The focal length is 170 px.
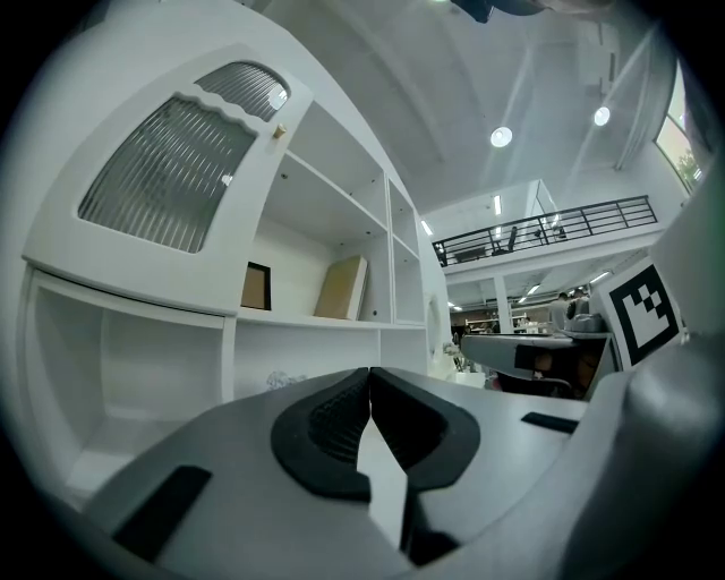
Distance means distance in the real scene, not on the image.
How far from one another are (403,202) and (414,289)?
450 millimetres

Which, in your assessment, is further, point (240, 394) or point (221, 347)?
point (240, 394)

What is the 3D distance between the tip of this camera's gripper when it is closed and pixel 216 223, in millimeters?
242

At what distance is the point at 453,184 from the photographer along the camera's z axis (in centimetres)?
363.2

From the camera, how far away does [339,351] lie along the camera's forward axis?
630 millimetres

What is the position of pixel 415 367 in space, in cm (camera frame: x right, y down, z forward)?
(22.6, 36.1, 70.9)

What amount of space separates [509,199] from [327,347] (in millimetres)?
5646

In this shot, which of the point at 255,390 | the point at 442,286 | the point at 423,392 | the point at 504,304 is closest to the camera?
the point at 423,392

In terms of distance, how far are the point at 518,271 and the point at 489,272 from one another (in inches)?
27.27

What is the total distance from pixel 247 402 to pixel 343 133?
2.372 feet

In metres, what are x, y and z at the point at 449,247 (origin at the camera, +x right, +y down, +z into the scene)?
(2.554, -1.209, 4.804)

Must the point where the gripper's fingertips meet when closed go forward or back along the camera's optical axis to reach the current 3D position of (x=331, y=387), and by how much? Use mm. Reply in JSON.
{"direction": "back", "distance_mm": 29}

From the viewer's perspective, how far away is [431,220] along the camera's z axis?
15.631ft

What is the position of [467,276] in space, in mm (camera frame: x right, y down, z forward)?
(2453, -248, 3734)

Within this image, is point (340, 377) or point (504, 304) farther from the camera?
point (504, 304)

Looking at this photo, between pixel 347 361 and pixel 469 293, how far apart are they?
204.63 inches

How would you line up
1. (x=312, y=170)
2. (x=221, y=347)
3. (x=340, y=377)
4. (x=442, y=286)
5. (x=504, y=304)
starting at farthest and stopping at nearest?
(x=504, y=304), (x=442, y=286), (x=312, y=170), (x=221, y=347), (x=340, y=377)

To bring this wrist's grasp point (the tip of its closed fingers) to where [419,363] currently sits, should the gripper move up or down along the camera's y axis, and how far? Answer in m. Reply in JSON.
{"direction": "down", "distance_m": 0.283}

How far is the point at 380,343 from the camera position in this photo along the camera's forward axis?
0.843 meters

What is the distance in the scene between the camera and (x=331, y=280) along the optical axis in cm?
58.6

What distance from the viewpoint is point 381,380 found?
93mm

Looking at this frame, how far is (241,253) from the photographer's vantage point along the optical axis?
19.3 cm

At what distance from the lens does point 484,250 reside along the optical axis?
4035mm

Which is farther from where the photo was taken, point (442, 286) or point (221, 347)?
point (442, 286)

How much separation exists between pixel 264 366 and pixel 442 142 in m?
4.392

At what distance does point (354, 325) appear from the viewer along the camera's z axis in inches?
14.63

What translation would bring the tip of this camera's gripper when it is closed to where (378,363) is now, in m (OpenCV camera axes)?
(0.063, 0.329, 0.707)
